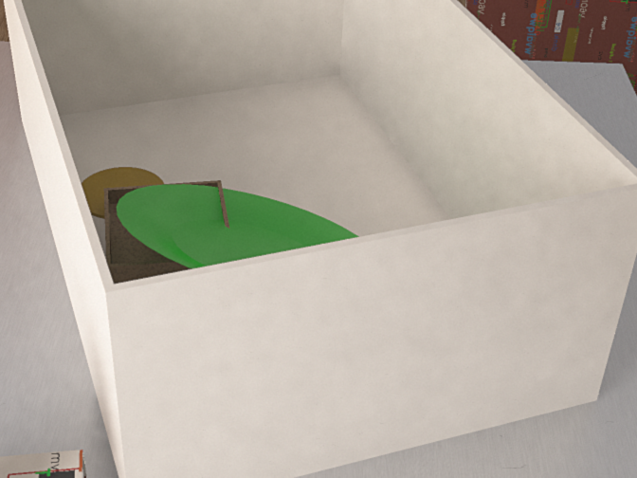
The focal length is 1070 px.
distance camera to the spot at pixel <555, 159> = 0.89 m
point-to-point distance the spot at pixel <555, 159>–the spot at pixel <234, 26> = 0.50 m
the spot at pixel <239, 373> camera range = 0.74 m
d(the spot at pixel <239, 373>, the spot at pixel <519, 5>) = 1.95 m
the spot at pixel <519, 5> distance to camera = 2.51 m
